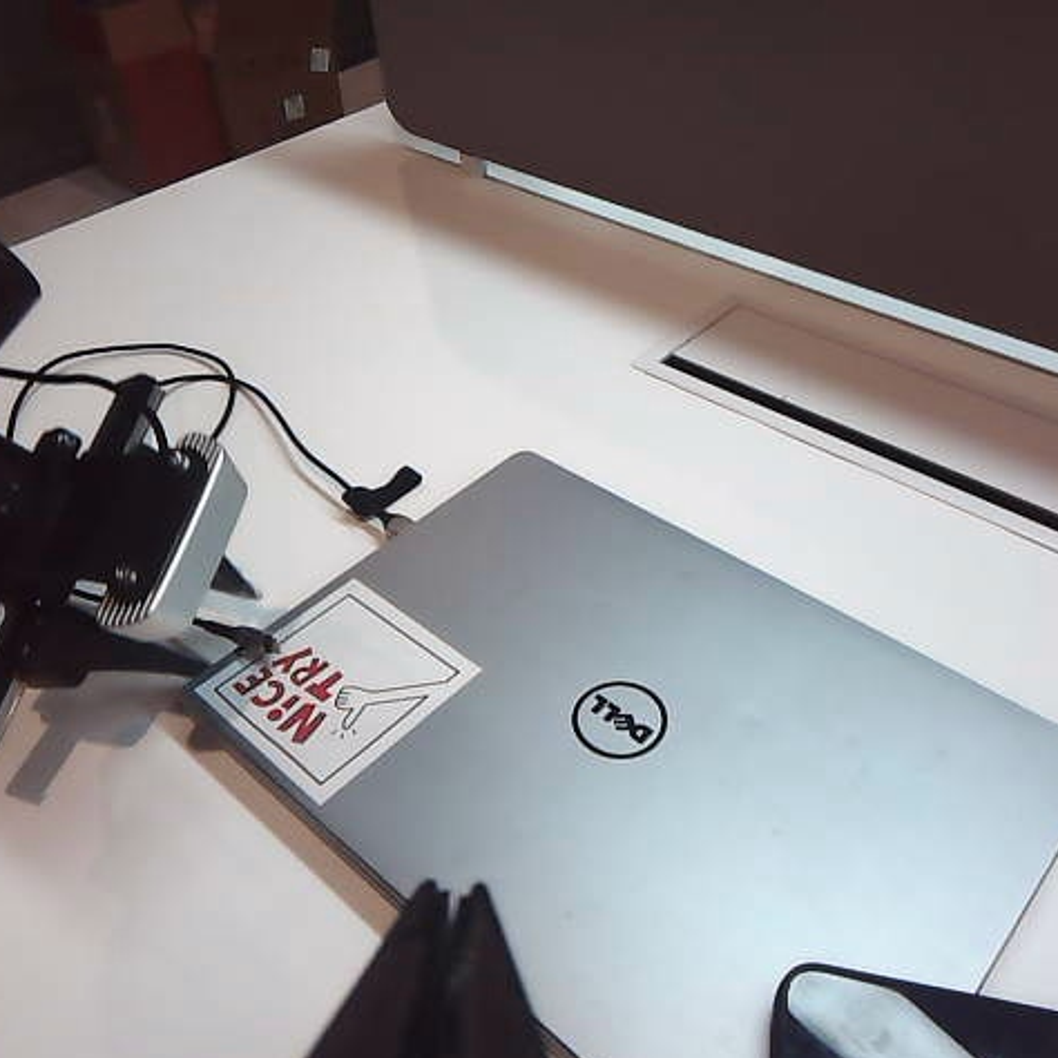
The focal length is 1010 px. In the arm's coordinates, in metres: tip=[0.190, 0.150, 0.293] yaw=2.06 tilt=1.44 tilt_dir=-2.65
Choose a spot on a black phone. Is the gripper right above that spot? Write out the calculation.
Black phone: at (840, 1021)
Spot straight below the gripper: below the image
Error right in the image ≈ 0.101 m
Error up in the image ≈ 0.109 m
Image right, in the arm's axes = (cos(yaw), sin(yaw)) = (cos(2.06), sin(2.06)) = (-0.470, 0.883)
Image up, in the arm's axes = (-sin(yaw), cos(yaw)) = (-0.883, -0.470)
Move = error right × image right + error up × image up = 0.101 × (-0.470, 0.883) + 0.109 × (-0.883, -0.470) = (-0.144, 0.038) m
Goal = tip + move = (0.190, 0.150) + (-0.144, 0.038) = (0.046, 0.188) m
Length of the move = √((-0.144)² + 0.038²) = 0.149 m
Lined up (within 0.02 m)? 0.149 ≥ 0.02, so no
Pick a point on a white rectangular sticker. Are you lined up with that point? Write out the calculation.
White rectangular sticker: at (353, 675)
Spot straight below the gripper: below the image
Error right in the image ≈ -0.086 m
Error up in the image ≈ 0.259 m
Image right, in the arm's axes = (cos(yaw), sin(yaw)) = (cos(2.06), sin(2.06)) = (-0.470, 0.883)
Image up, in the arm's axes = (-sin(yaw), cos(yaw)) = (-0.883, -0.470)
Move = error right × image right + error up × image up = -0.086 × (-0.470, 0.883) + 0.259 × (-0.883, -0.470) = (-0.188, -0.198) m
Goal = tip + move = (0.190, 0.150) + (-0.188, -0.198) = (0.002, -0.048) m
Length of the move = √((-0.188)² + (-0.198)²) = 0.273 m
Lined up (within 0.02 m)? 0.273 ≥ 0.02, so no
